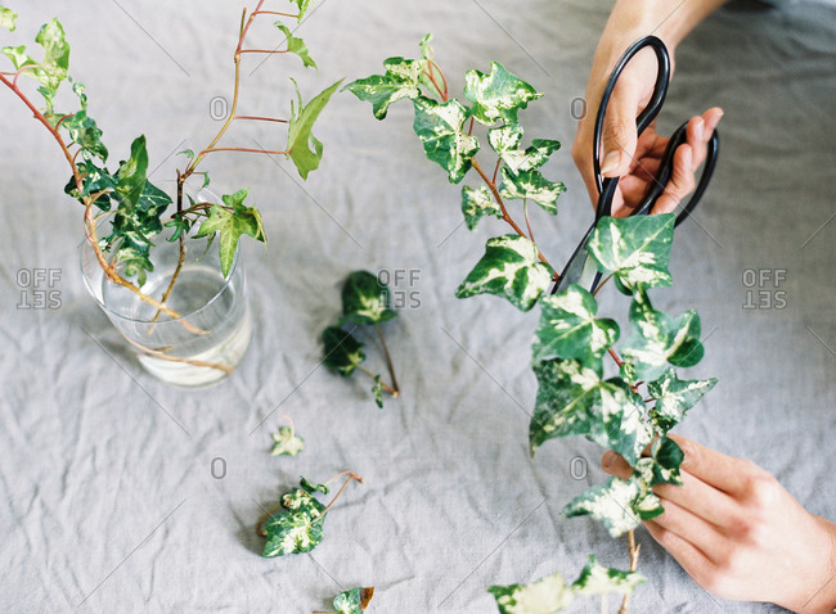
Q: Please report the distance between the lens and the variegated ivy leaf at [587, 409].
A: 21.9 inches
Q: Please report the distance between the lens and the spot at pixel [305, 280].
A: 31.3 inches
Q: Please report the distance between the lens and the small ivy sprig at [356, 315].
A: 29.9 inches
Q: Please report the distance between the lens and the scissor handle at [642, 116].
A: 26.4 inches
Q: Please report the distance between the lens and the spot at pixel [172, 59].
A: 34.6 inches
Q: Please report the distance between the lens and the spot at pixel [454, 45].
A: 35.2 inches
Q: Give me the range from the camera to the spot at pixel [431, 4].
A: 35.9 inches
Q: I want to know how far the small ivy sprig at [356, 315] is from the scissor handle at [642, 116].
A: 9.0 inches
